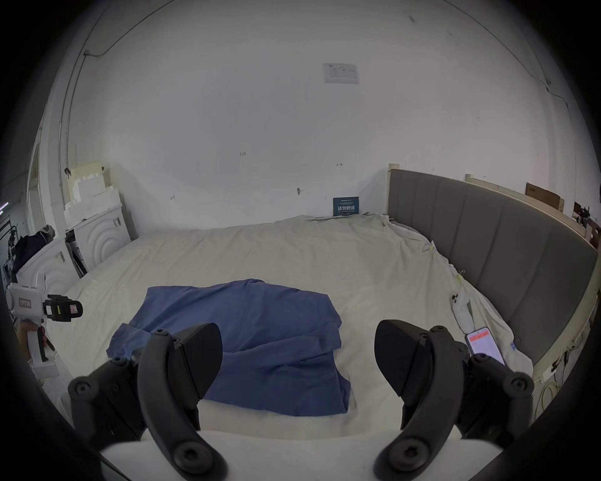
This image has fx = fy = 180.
nearer item, the spot at pixel 188,357 vs the spot at pixel 172,237: the spot at pixel 188,357
closer to viewer the spot at pixel 431,347 vs the spot at pixel 279,232: the spot at pixel 431,347
closest to lens, the spot at pixel 225,265 or the spot at pixel 392,101: the spot at pixel 225,265
depth reading for the spot at pixel 298,194: 1.135 m
